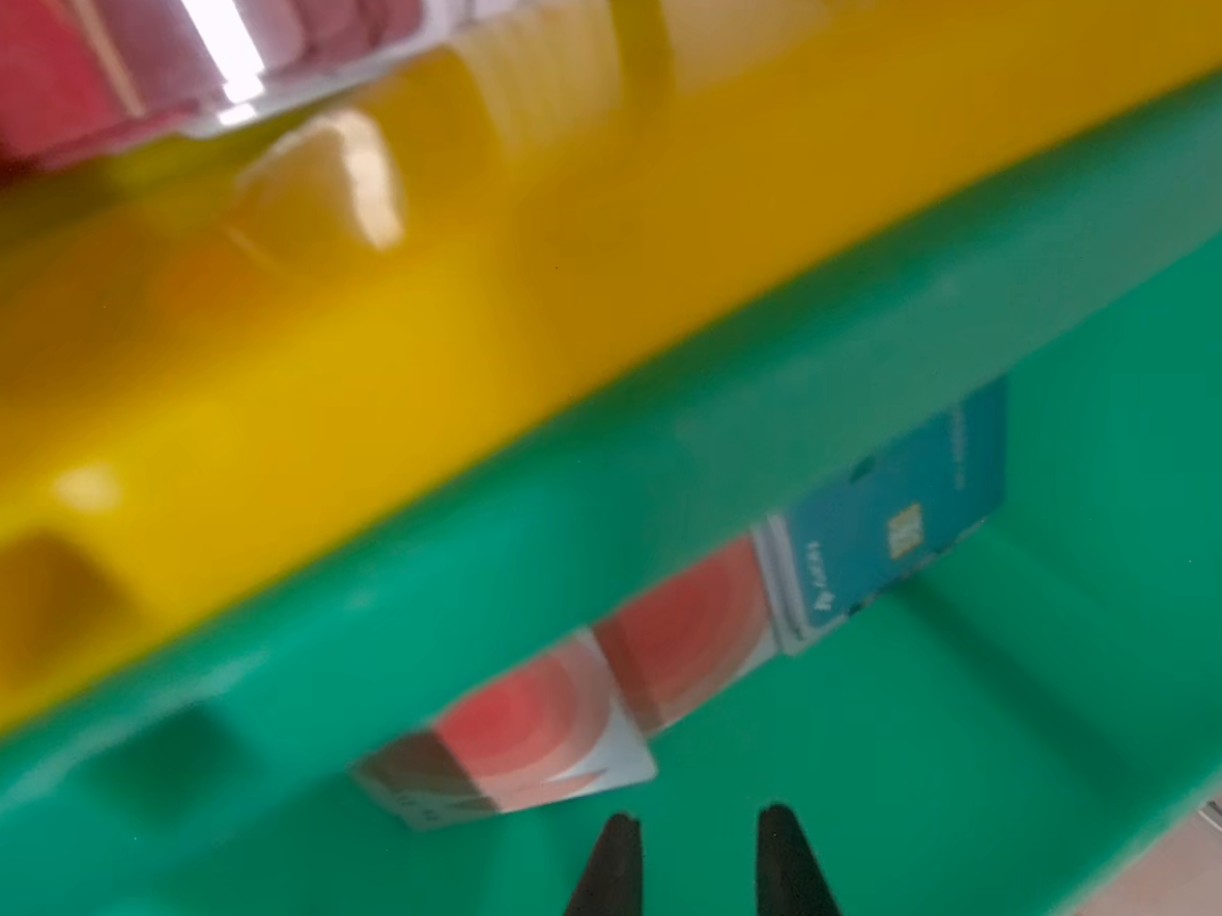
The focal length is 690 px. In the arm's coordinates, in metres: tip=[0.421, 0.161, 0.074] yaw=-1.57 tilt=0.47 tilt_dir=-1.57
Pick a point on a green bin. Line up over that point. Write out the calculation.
Green bin: pixel (1039, 705)
Spot straight below the gripper: (592, 666)
Gap right in the picture ≈ 0.076 m
Gap up in the picture ≈ -0.012 m
Picture right, in the arm's axes = (cos(yaw), sin(yaw)) = (cos(-1.57), sin(-1.57)) = (0.001, -1.000)
Picture up, in the arm's axes = (-sin(yaw), cos(yaw)) = (1.000, 0.001)
Move = gap right × picture right + gap up × picture up = 0.076 × (0.001, -1.000) + (-0.012) × (1.000, 0.001) = (-0.012, -0.076) m
New position = tip + move = (0.421, 0.161) + (-0.012, -0.076) = (0.409, 0.085) m
Distance to move = √((-0.012)² + (-0.076)²) = 0.077 m
Lined up to begin with (within 0.02 m)? 0.077 ≥ 0.02, so no
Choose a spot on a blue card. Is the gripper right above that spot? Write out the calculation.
Blue card: pixel (899, 510)
Spot straight below the gripper: (592, 666)
Gap right in the picture ≈ 0.064 m
Gap up in the picture ≈ 0.015 m
Picture right, in the arm's axes = (cos(yaw), sin(yaw)) = (cos(-1.57), sin(-1.57)) = (0.001, -1.000)
Picture up, in the arm's axes = (-sin(yaw), cos(yaw)) = (1.000, 0.001)
Move = gap right × picture right + gap up × picture up = 0.064 × (0.001, -1.000) + 0.015 × (1.000, 0.001) = (0.015, -0.064) m
New position = tip + move = (0.421, 0.161) + (0.015, -0.064) = (0.436, 0.097) m
Distance to move = √(0.015² + (-0.064)²) = 0.066 m
Lined up (within 0.02 m)? 0.066 ≥ 0.02, so no
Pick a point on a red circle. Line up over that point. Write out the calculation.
Red circle: pixel (523, 759)
Spot straight below the gripper: (592, 666)
Gap right in the picture ≈ -0.013 m
Gap up in the picture ≈ -0.021 m
Picture right, in the arm's axes = (cos(yaw), sin(yaw)) = (cos(-1.57), sin(-1.57)) = (0.001, -1.000)
Picture up, in the arm's axes = (-sin(yaw), cos(yaw)) = (1.000, 0.001)
Move = gap right × picture right + gap up × picture up = -0.013 × (0.001, -1.000) + (-0.021) × (1.000, 0.001) = (-0.021, 0.013) m
New position = tip + move = (0.421, 0.161) + (-0.021, 0.013) = (0.400, 0.174) m
Distance to move = √((-0.021)² + 0.013²) = 0.025 m
Lined up to begin with (within 0.02 m)? 0.025 ≥ 0.02, so no
